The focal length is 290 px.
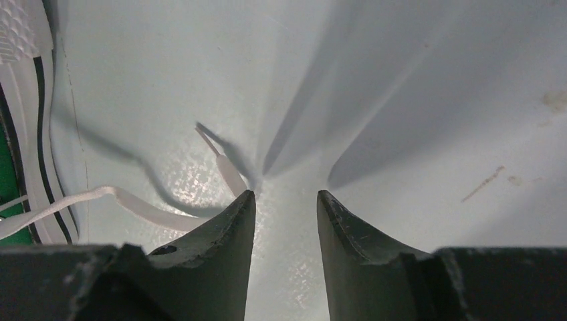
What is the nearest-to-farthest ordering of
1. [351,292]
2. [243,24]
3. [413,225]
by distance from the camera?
[351,292] < [243,24] < [413,225]

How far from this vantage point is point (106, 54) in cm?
12.9

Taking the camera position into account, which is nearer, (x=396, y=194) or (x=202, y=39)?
(x=202, y=39)

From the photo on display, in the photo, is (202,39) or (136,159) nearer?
(202,39)

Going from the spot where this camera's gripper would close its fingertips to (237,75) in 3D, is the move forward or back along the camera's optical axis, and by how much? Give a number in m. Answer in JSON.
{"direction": "back", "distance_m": 0.023}

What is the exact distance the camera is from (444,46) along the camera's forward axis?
108mm

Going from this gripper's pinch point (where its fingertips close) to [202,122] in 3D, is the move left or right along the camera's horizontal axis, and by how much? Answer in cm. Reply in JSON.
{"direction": "left", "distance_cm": 4.0}

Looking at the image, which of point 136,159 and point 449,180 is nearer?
point 449,180

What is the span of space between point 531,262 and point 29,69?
0.164 meters

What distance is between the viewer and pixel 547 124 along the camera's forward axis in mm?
119

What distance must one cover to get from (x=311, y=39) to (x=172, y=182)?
11.2 centimetres

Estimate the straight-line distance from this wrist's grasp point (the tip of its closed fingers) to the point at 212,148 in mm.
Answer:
45

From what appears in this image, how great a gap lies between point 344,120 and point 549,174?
0.099 metres

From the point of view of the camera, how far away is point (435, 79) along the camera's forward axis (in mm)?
116

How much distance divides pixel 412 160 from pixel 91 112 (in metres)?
0.164

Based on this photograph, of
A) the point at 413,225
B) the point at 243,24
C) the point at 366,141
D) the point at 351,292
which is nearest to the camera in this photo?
the point at 351,292

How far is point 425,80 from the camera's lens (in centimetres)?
11.6

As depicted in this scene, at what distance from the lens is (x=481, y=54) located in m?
0.108

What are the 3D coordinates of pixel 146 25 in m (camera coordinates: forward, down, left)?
(0.119, -0.057, 0.059)

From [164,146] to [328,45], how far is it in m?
0.099

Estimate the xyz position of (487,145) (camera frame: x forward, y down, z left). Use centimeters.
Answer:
(12.8, -0.7, -9.1)

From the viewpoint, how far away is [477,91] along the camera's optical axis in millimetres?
116

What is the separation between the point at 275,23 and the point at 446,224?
0.136 m

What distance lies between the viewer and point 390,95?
0.122 m

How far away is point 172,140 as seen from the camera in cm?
15.1

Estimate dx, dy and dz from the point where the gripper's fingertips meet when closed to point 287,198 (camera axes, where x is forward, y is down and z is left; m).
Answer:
(0.014, 0.003, -0.001)

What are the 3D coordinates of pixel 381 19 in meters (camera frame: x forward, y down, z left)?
(0.106, -0.053, -0.035)
